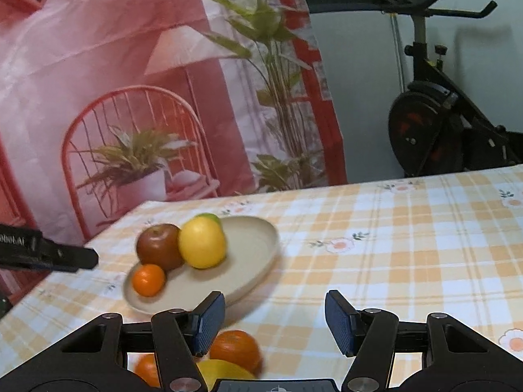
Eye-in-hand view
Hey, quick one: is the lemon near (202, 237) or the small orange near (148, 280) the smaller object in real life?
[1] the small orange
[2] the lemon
[1] the small orange
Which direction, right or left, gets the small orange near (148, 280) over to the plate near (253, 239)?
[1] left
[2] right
[2] right
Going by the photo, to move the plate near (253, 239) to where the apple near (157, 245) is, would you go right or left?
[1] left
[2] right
[1] left
